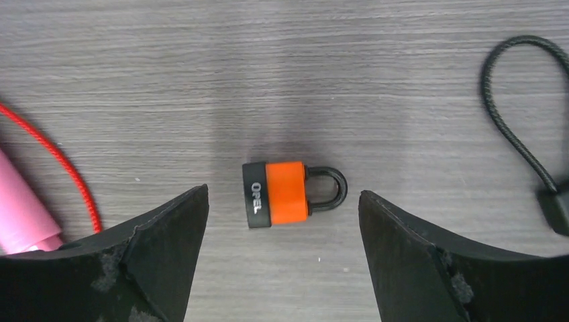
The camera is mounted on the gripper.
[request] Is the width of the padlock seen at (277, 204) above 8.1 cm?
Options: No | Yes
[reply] No
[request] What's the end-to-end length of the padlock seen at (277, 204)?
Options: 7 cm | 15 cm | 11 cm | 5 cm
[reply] 7 cm
